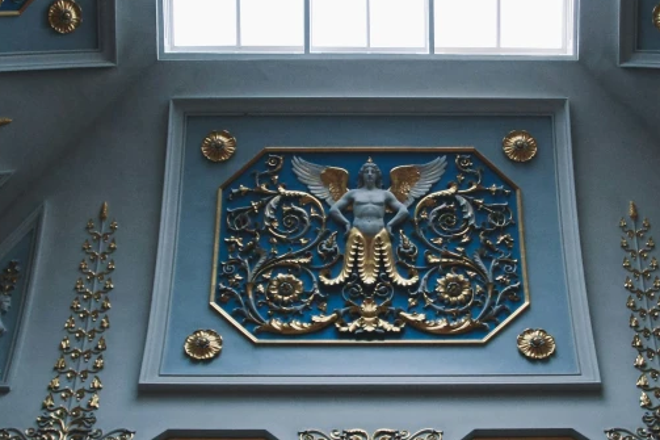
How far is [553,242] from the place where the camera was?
11.5 m

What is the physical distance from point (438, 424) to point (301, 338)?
4.68 feet

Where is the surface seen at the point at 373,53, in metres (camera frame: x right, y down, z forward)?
(0.40, -1.54, 12.45)

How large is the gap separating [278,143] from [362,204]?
1017 mm

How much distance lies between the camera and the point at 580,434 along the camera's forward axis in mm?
10124

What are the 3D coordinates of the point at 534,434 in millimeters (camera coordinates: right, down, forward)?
(1559, 1629, 10204)

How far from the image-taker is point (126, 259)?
449 inches

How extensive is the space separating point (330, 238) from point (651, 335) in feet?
9.26

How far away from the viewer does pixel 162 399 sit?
10499 mm

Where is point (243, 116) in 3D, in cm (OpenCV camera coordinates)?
(-78, -93, 1215)

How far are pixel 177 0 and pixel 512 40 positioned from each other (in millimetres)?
3132

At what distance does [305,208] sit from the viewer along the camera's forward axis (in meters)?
11.8

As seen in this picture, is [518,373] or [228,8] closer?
[518,373]

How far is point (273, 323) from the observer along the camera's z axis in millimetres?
11046

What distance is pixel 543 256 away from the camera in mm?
11403

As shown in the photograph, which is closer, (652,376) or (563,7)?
(652,376)

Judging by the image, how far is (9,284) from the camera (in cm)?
1121

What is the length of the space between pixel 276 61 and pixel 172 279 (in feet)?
7.52

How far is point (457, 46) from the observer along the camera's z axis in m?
12.6

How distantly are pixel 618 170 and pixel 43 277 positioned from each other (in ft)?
16.5
